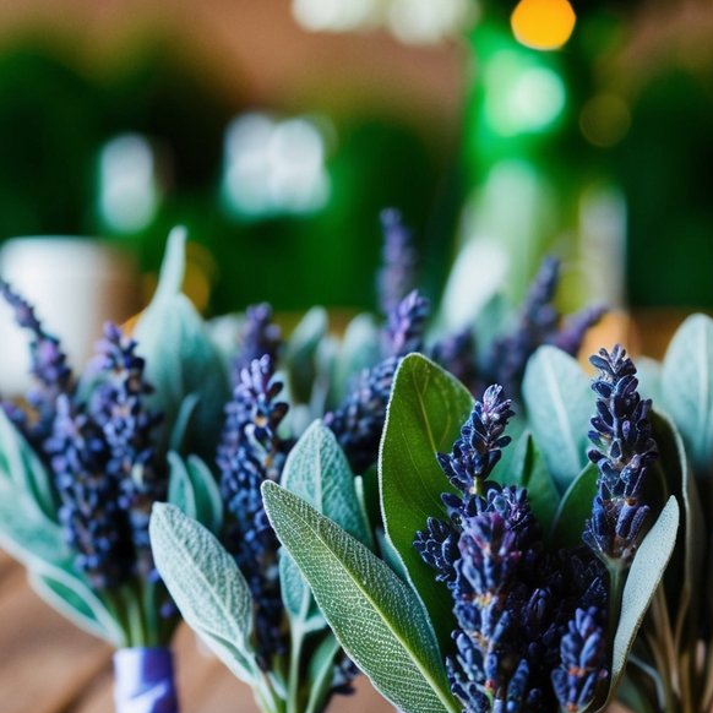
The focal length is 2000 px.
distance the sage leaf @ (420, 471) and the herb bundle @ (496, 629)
Just about 4.6 cm.
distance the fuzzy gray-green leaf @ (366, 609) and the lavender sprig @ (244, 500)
Just about 5.6 cm.
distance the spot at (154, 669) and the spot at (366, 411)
Just about 9.8 cm.
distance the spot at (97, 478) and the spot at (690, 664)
Just about 14.5 cm.
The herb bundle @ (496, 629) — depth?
Looks like 38.4 cm.
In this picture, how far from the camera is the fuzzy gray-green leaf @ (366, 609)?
Roughly 40.3 cm from the viewpoint.
